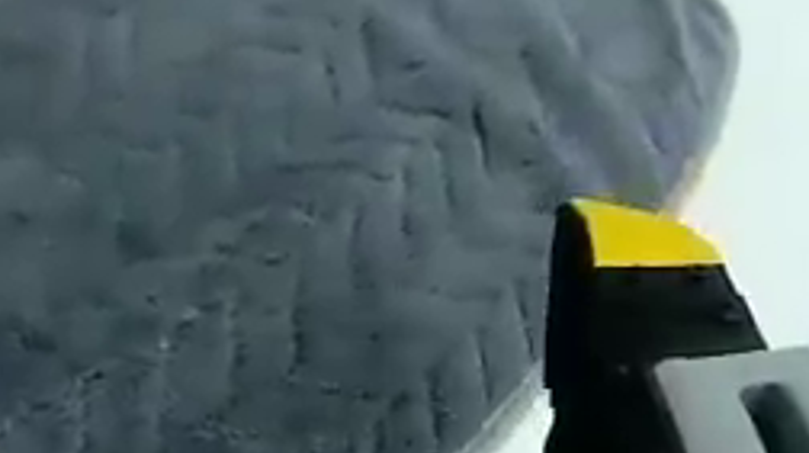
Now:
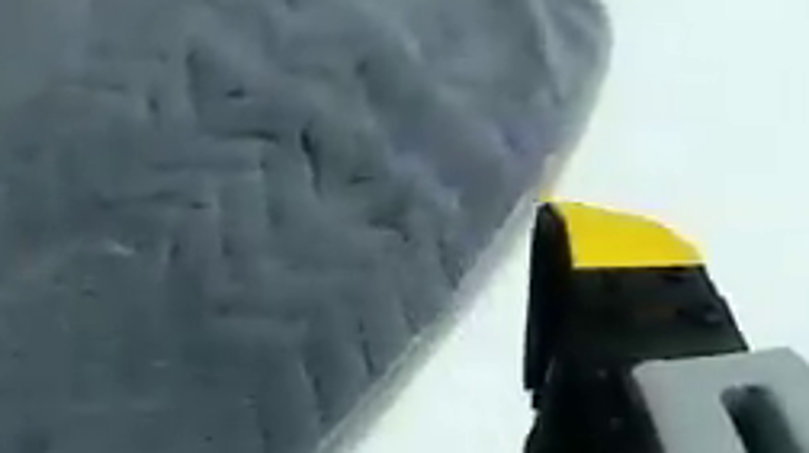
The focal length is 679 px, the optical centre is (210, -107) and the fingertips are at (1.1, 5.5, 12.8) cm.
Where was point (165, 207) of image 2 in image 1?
[347, 177]
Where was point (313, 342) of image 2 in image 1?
[486, 325]
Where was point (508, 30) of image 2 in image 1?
[653, 31]
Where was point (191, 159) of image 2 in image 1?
[367, 130]
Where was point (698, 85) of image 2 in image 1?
out of view
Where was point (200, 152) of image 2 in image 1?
[377, 125]
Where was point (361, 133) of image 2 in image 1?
[527, 118]
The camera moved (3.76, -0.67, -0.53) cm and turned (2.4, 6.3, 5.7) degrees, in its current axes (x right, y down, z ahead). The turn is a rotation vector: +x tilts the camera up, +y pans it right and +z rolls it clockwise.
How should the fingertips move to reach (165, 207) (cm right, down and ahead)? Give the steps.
In image 1: (347, 177)
Lens distortion: too large to triangulate
Estimated depth ≈ 17.3 cm
Right of the camera ≈ -1.3 cm
Down from the camera ≈ 8.7 cm
From the fingertips = (right, down, depth) − fingertips = (-1.3, 8.7, 17.3) − (1.1, 5.5, 12.8) = (-2.4, 3.2, 4.5) cm
Between the fingers? no
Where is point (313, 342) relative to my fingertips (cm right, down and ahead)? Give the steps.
In image 1: (486, 325)
Lens distortion: too large to triangulate
Estimated depth ≈ 13.9 cm
Right of the camera ≈ 2.5 cm
Down from the camera ≈ 11.0 cm
From the fingertips = (right, down, depth) − fingertips = (2.5, 11.0, 13.9) − (1.1, 5.5, 12.8) = (1.4, 5.5, 1.1) cm
Between the fingers? no
